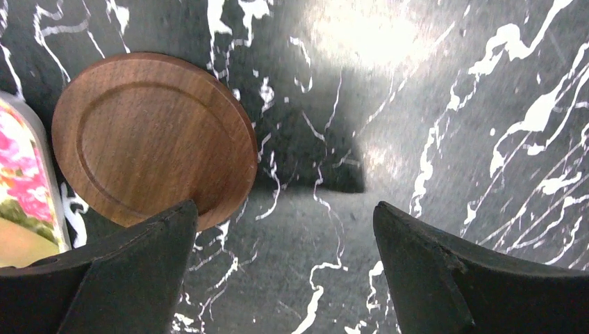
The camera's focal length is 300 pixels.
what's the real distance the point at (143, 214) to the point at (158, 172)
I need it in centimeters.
~2.6 centimeters
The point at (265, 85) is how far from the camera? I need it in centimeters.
~13.2 centimeters
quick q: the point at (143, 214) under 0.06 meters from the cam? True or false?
false
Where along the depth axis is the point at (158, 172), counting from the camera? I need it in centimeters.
~13.8 centimeters
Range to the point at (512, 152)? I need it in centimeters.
~15.5 centimeters
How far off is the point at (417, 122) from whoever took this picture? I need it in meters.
~0.144 meters
